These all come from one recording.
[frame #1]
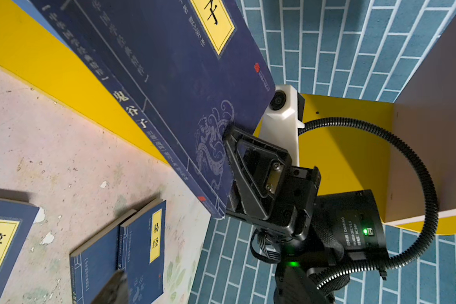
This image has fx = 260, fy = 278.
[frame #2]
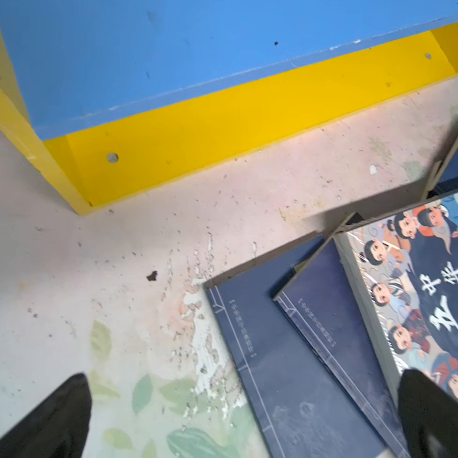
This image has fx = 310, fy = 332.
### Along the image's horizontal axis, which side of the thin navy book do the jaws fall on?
Left.

